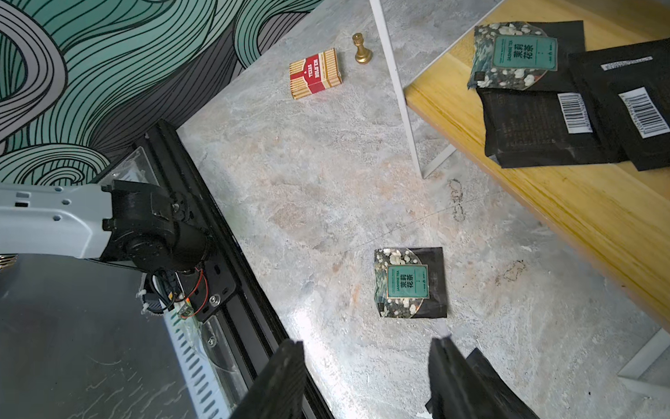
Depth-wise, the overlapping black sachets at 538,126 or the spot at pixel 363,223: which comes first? The overlapping black sachets at 538,126
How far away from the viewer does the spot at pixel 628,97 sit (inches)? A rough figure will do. 7 in
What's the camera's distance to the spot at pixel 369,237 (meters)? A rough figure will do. 0.40 m
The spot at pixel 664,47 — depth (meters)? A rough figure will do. 0.19 m
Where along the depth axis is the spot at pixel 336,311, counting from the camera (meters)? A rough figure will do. 0.39 m
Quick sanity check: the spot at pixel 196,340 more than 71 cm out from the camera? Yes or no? No
